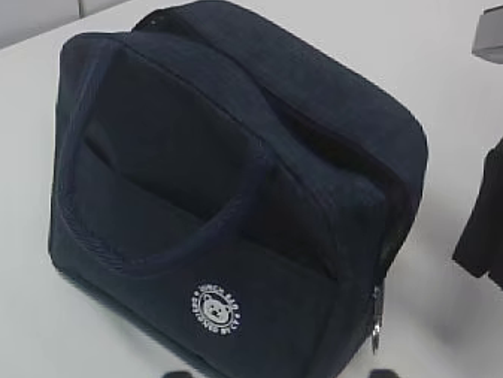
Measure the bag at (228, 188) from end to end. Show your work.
Physical size ~ 23.9 cm
Edge pixels: (60, 76), (382, 291)
Apparent size = sqrt((382 - 60)**2 + (291 - 76)**2) = 387 px
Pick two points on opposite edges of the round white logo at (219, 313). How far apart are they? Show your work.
Physical size ~ 3.4 cm
Edge pixels: (196, 290), (235, 329)
Apparent size = sqrt((235 - 196)**2 + (329 - 290)**2) = 55 px
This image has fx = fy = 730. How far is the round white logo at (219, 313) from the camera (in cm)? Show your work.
Distance = focal length * physical size / apparent size = 730 * 3.4 / 55 = 45.1 cm
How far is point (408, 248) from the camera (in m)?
0.599
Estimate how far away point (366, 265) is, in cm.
40.7
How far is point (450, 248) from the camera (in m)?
0.602
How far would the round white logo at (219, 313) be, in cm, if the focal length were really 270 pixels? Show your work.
Distance = focal length * physical size / apparent size = 270 * 3.4 / 55 = 16.7 cm
